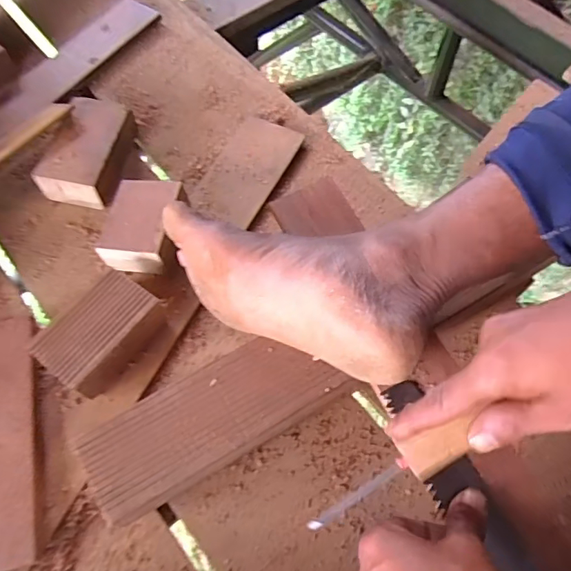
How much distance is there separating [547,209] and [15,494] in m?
0.477

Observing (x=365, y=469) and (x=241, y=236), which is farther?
(x=365, y=469)

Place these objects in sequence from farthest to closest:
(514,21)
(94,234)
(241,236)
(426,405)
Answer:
(514,21), (94,234), (241,236), (426,405)

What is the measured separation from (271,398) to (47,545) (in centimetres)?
22.3

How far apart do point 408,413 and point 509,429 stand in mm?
61

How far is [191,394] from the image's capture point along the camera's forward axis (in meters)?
0.394

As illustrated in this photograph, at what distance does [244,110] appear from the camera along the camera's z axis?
633mm

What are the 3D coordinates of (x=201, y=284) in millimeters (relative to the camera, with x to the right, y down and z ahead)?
(-66, -1, 402)

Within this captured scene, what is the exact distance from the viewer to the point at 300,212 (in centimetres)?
45.7

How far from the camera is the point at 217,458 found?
37.7 cm

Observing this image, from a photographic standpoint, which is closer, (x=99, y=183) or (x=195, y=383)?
(x=195, y=383)

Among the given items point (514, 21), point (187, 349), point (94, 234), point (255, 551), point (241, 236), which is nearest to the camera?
point (241, 236)

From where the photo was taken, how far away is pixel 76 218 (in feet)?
1.825

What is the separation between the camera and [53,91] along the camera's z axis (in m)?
0.618

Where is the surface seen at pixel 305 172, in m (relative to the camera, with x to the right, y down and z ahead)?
(0.023, -0.134, 0.598)

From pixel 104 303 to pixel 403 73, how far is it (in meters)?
1.274

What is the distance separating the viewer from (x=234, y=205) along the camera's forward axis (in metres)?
0.563

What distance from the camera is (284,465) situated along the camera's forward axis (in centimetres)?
45.6

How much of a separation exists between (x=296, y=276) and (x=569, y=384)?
0.602ft

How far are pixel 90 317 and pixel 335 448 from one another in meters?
0.251

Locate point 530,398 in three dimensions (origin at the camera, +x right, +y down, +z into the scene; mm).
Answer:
(139, 64, 288)

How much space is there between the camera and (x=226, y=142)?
60.6 centimetres

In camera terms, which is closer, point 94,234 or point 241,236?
point 241,236
